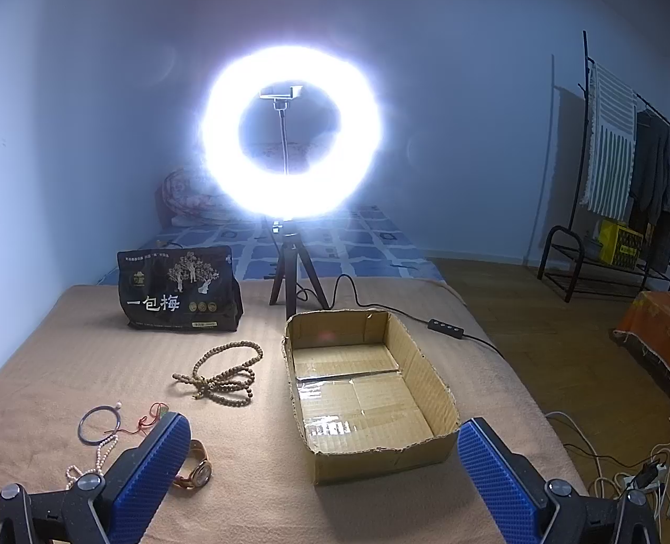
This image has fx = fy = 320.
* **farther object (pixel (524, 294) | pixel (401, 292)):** pixel (524, 294)
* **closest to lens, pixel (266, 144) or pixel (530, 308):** pixel (266, 144)
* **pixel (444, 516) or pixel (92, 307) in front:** pixel (444, 516)
